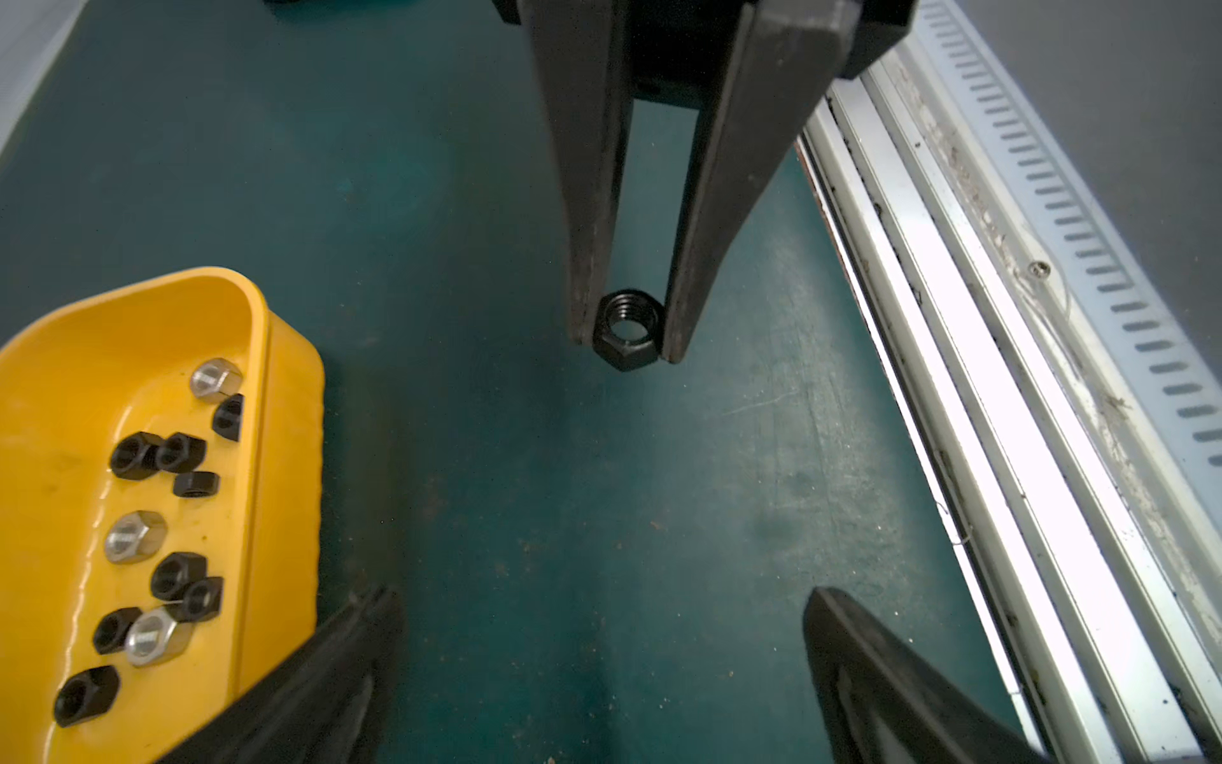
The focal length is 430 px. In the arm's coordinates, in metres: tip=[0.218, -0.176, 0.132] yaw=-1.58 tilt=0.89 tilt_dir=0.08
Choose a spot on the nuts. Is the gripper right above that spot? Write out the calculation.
Nuts: at (176, 575)
Where the gripper would land: (633, 589)
Offset right in the picture ≈ -0.247 m
Offset up in the picture ≈ 0.006 m
Picture right, in the arm's axes = (cos(yaw), sin(yaw)) = (cos(-1.58), sin(-1.58)) = (-0.009, -1.000)
Picture up, in the arm's axes = (-sin(yaw), cos(yaw)) = (1.000, -0.009)
Move = offset right * picture right + offset up * picture up = -0.247 * (-0.009, -1.000) + 0.006 * (1.000, -0.009) = (0.008, 0.247) m
Target = tip + move = (0.218, -0.176) + (0.008, 0.247) = (0.226, 0.071) m
Distance to move = sqrt(0.008^2 + 0.247^2) = 0.247 m
Lined up (within 0.02 m)? 0.247 >= 0.02, so no
